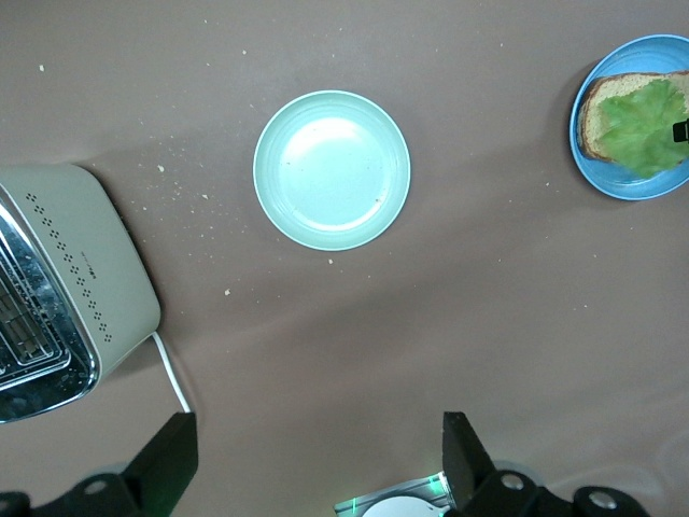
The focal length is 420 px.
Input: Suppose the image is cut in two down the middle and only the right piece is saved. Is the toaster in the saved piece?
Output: no
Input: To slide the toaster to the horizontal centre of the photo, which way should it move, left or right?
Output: right
